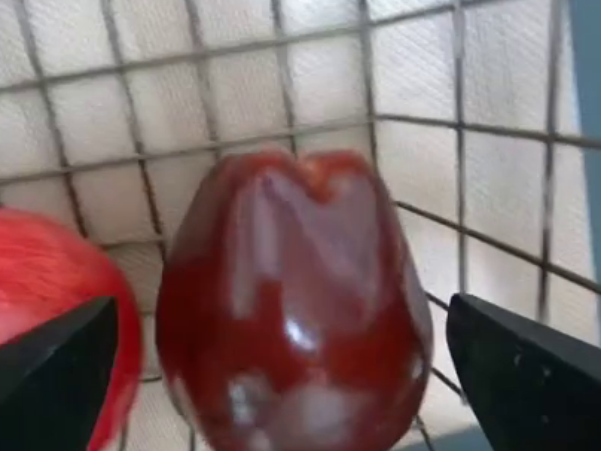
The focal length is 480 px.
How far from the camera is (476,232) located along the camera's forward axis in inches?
7.10

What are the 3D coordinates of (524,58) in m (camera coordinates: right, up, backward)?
(0.073, 0.055, -0.169)

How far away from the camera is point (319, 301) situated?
0.336ft

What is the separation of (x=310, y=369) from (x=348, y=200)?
0.124ft

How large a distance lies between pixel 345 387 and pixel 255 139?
0.300ft

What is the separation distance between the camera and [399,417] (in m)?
0.111

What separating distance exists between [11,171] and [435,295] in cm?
16.3

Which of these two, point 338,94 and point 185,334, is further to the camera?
point 338,94

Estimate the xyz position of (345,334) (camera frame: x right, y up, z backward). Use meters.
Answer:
(0.009, -0.023, -0.103)

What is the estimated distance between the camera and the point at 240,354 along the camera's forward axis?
0.102 metres

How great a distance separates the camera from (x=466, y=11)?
0.161 meters

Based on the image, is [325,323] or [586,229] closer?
[325,323]

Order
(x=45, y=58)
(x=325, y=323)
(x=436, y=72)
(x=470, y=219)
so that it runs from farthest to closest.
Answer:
(x=470, y=219) > (x=436, y=72) > (x=45, y=58) > (x=325, y=323)

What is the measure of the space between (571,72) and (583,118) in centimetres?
1.7

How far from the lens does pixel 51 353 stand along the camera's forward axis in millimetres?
70

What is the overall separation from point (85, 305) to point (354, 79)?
11.3 centimetres

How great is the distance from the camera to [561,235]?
0.195 metres

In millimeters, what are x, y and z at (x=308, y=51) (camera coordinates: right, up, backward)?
(2, 56, -157)

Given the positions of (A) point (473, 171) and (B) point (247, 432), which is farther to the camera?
(A) point (473, 171)

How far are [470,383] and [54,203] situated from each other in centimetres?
13.9

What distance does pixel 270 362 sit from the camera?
101 millimetres

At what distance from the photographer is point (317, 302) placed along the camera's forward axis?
0.335 ft

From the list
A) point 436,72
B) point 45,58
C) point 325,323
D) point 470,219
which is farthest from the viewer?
point 470,219
